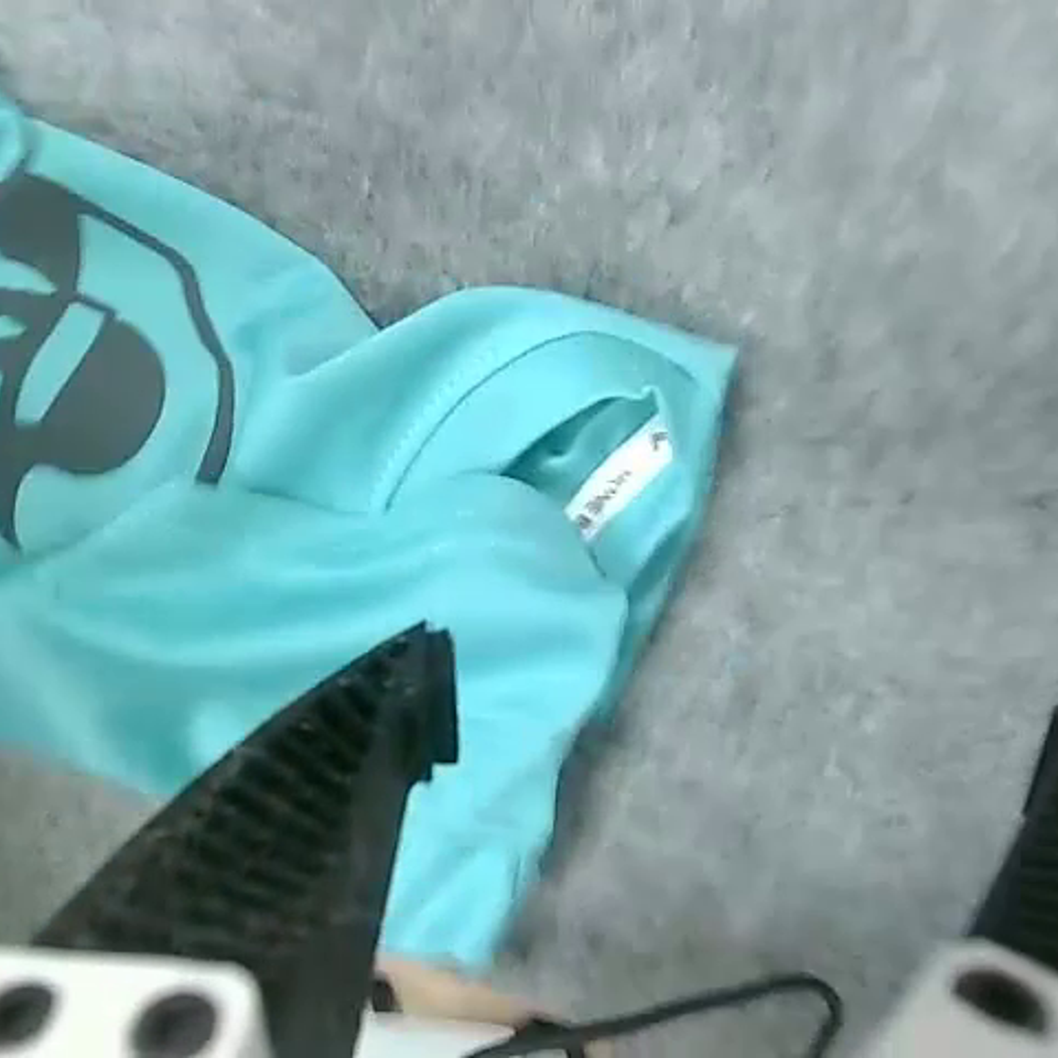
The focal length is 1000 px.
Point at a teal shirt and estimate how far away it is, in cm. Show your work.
Position in the image: (265, 552)
Endpoints: (48, 752), (273, 232)
Size in pixels = sqrt((273 - 48)^2 + (752 - 232)^2) = 567 px
Actual size ≈ 13.7 cm
Distance = focal length * actual size / size in pixels = 1000 * 13.7 / 567 = 24.2 cm
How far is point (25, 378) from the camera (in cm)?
23.7
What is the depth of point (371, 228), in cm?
23.0
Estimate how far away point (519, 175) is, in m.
0.23
